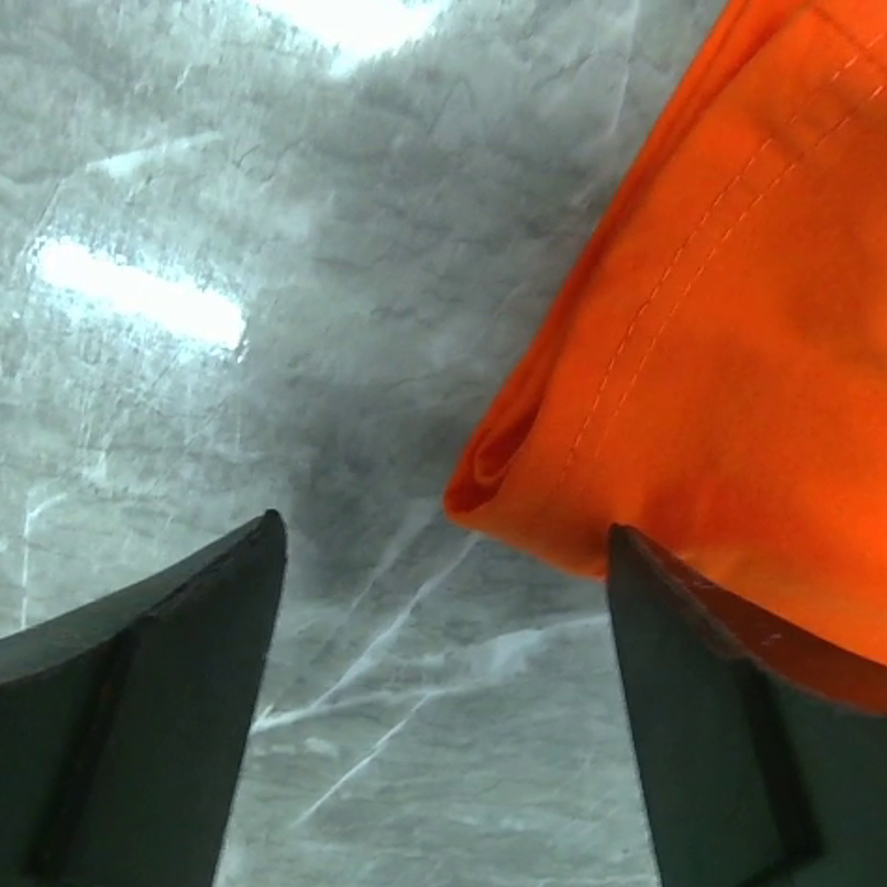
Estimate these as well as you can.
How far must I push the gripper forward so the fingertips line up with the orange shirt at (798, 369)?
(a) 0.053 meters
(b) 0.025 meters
(b)
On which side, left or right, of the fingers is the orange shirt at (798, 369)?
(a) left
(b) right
(b)
